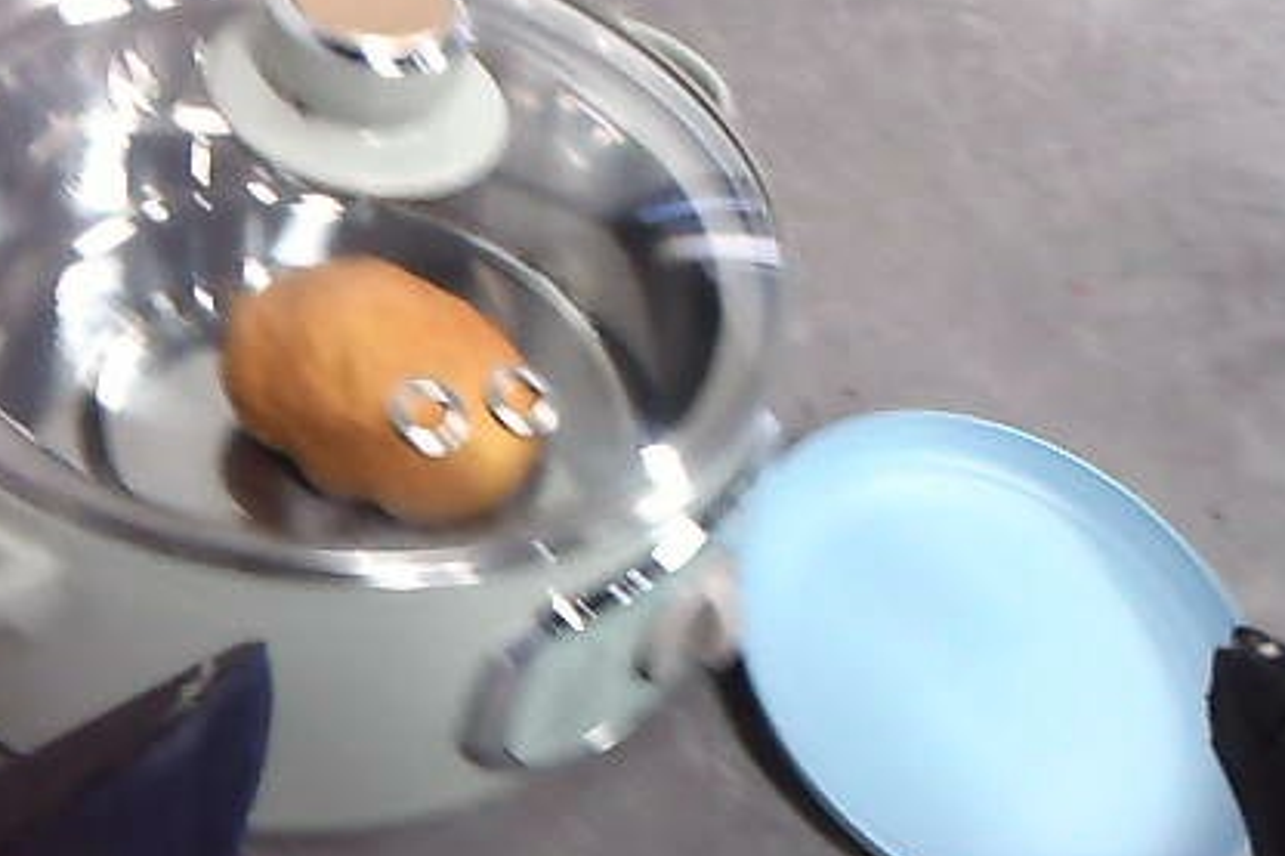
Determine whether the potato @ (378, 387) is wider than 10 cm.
no
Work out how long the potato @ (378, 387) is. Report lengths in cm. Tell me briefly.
Physically, the potato @ (378, 387) is about 9.5 cm in length.
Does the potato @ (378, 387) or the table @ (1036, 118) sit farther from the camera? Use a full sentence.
Of the potato @ (378, 387) and the table @ (1036, 118), the one farther from the camera is the table.
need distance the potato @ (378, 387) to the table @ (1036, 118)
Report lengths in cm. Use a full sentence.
distance from the potato @ (378, 387) to the table @ (1036, 118) is roughly 48.8 cm
